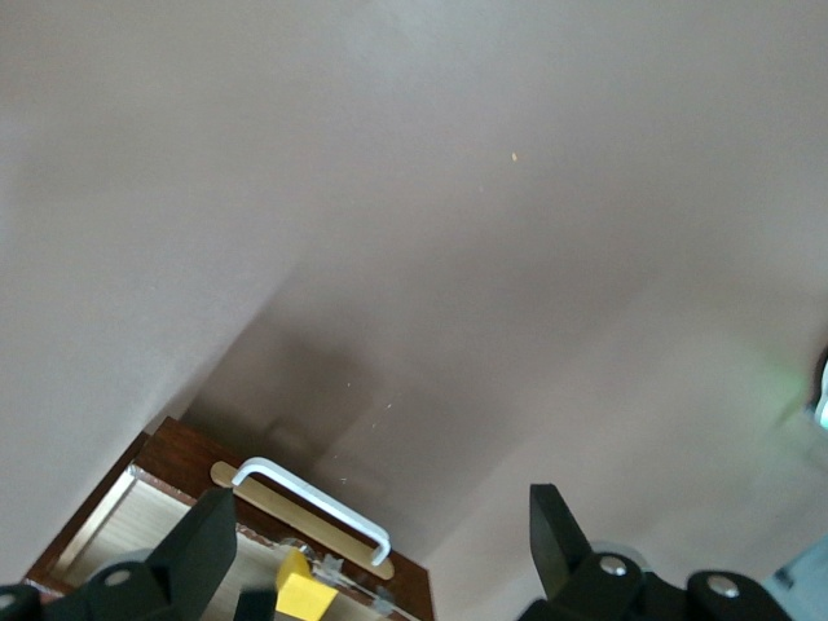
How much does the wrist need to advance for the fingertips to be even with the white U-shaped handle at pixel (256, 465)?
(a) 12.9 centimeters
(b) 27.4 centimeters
b
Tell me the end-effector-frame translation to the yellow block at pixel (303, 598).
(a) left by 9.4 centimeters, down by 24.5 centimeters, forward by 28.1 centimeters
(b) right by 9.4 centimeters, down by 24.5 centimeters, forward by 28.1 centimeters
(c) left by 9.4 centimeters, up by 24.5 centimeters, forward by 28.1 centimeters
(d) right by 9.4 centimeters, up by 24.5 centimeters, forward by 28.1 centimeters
a
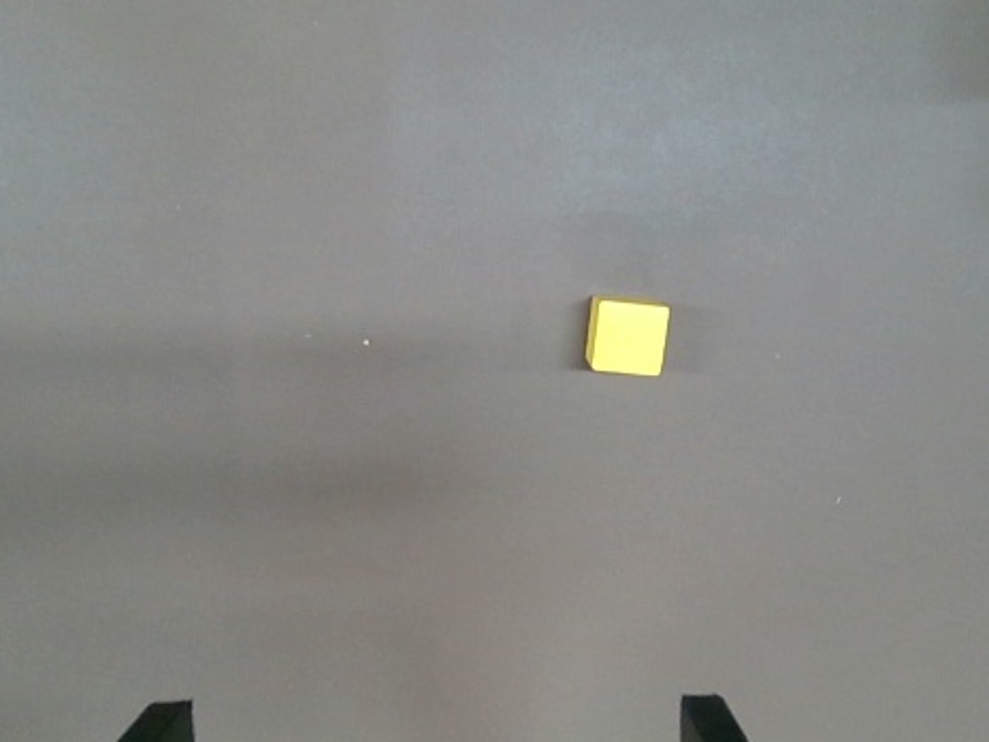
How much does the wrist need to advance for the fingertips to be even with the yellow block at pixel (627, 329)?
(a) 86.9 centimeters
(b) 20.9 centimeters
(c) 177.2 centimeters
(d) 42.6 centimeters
d
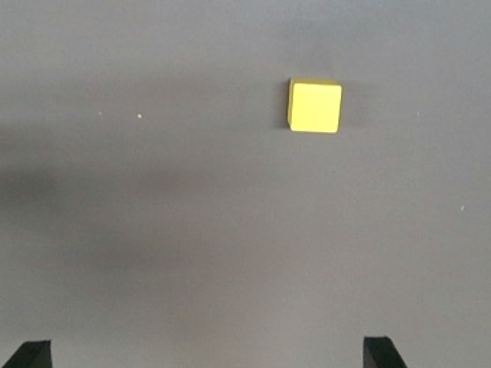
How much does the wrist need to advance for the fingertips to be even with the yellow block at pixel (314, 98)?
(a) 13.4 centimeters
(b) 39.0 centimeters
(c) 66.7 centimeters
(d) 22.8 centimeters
b
